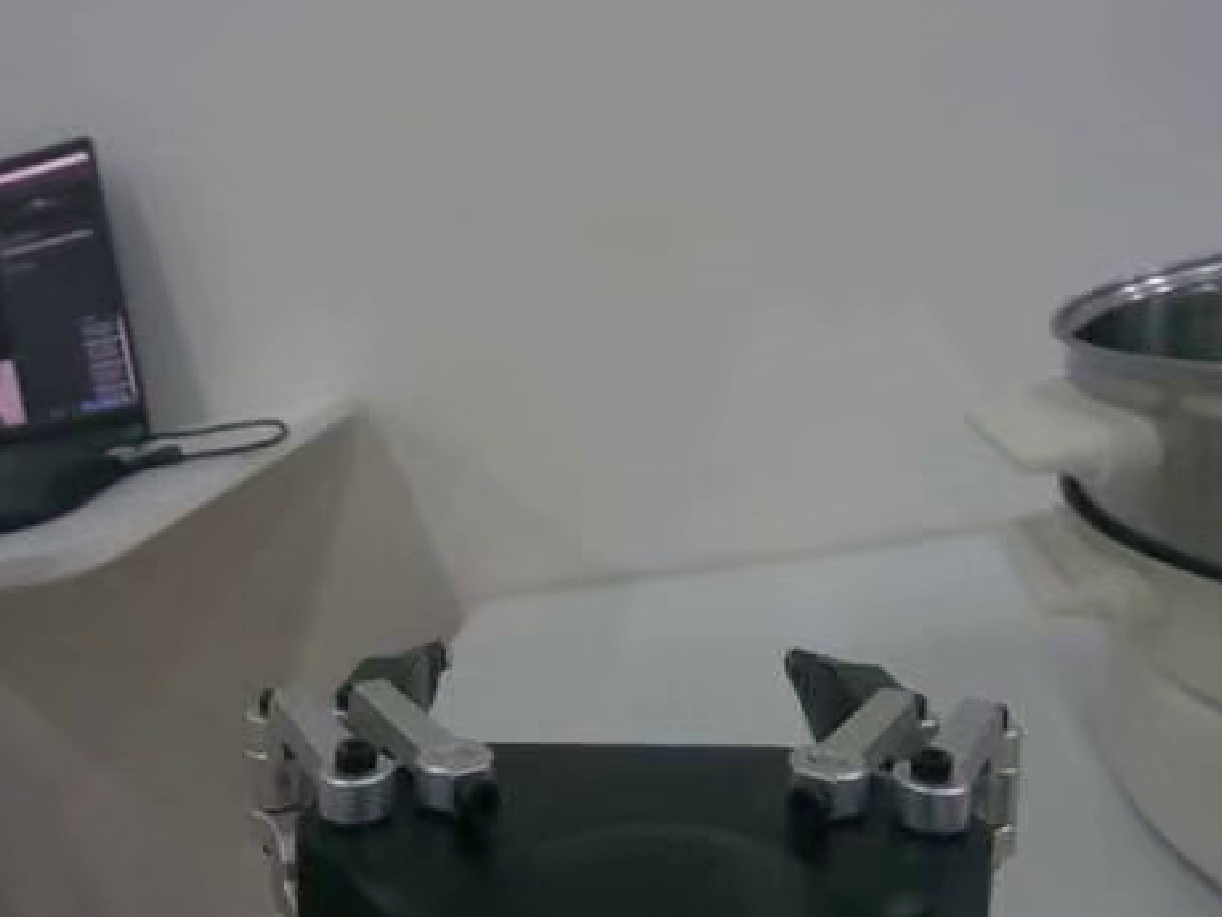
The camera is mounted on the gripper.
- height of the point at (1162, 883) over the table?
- The point at (1162, 883) is 0 mm above the table.
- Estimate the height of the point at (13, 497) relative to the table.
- Relative to the table, the height of the point at (13, 497) is 235 mm.
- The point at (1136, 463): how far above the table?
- Relative to the table, the height of the point at (1136, 463) is 186 mm.
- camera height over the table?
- The lens's height over the table is 320 mm.
